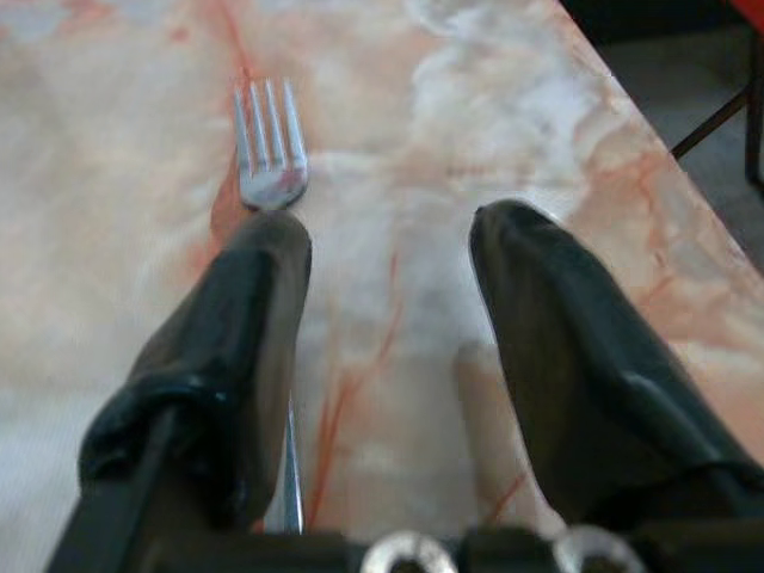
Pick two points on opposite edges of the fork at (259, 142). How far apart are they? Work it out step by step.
True size ~ 2.6 cm
Edges: (235, 144), (303, 139)
Size in pixels = sqrt((303 - 235)**2 + (144 - 139)**2) = 68 px
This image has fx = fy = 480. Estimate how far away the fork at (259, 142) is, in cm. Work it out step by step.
Depth = focal length * true size / size in pixels = 480 * 2.6 / 68 = 18.4 cm
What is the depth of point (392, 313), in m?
0.134
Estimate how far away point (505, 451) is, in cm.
10.9
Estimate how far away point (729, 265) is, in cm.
13.5
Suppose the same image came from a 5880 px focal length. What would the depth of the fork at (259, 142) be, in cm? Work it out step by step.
Depth = focal length * true size / size in pixels = 5880 * 2.6 / 68 = 224.8 cm
